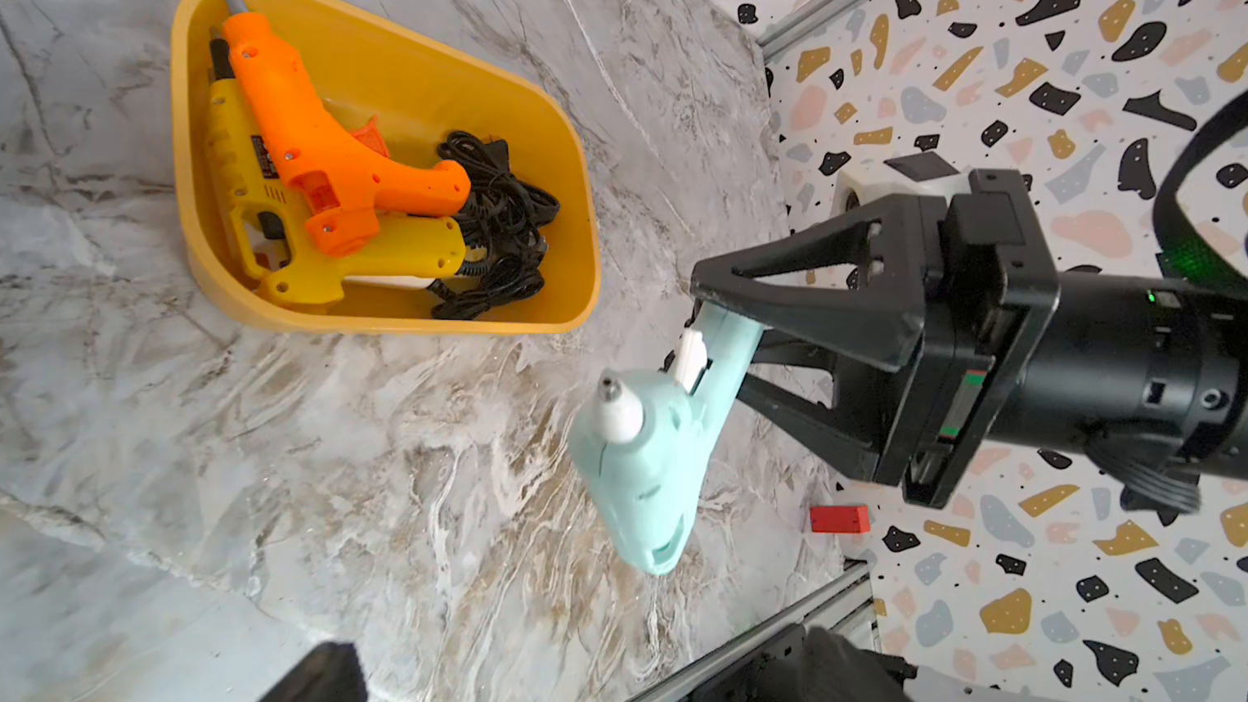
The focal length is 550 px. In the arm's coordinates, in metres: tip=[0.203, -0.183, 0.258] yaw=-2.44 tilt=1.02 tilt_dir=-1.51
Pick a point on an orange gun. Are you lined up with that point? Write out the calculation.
Orange gun: pixel (349, 182)
Where the gripper would land, going straight down: (227, 575)
Error right in the image ~ 0.007 m
Error up in the image ~ 0.167 m
Image right, in the arm's axes = (cos(yaw), sin(yaw)) = (cos(-2.44), sin(-2.44)) = (-0.764, -0.645)
Image up, in the arm's axes = (-sin(yaw), cos(yaw)) = (0.645, -0.764)
Move = error right * image right + error up * image up = 0.007 * (-0.764, -0.645) + 0.167 * (0.645, -0.764) = (0.102, -0.132) m
New position = tip + move = (0.203, -0.183) + (0.102, -0.132) = (0.305, -0.315) m
Distance to move = sqrt(0.102**2 + (-0.132)**2) = 0.167 m
Lined up (within 0.02 m)? 0.167 >= 0.02, so no
